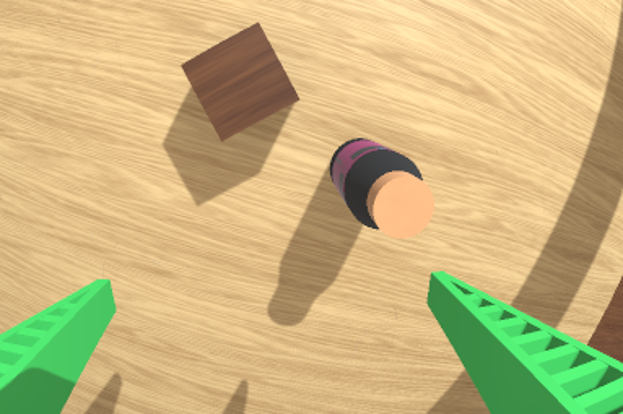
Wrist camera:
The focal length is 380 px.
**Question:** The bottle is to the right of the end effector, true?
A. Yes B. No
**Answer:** A. Yes

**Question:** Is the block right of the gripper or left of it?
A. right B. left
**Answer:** B. left

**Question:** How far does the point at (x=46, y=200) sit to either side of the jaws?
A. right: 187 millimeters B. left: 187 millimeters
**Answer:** B. left: 187 millimeters

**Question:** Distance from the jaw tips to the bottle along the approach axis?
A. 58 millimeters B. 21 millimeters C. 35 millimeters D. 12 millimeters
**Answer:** A. 58 millimeters

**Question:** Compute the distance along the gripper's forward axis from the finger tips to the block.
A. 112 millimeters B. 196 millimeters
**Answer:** A. 112 millimeters

